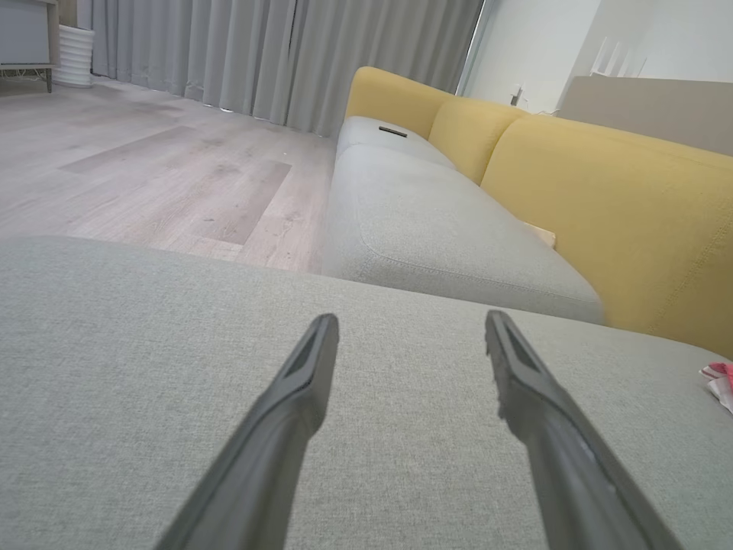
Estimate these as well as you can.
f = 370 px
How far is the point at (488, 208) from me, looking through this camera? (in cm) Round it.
104 centimeters

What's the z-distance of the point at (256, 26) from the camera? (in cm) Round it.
320 centimeters

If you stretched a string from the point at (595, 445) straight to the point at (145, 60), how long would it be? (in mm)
4147 millimeters

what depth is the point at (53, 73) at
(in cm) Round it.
253 centimeters

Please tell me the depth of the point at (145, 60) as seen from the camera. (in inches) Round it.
130 inches

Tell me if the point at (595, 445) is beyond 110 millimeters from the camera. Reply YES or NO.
NO

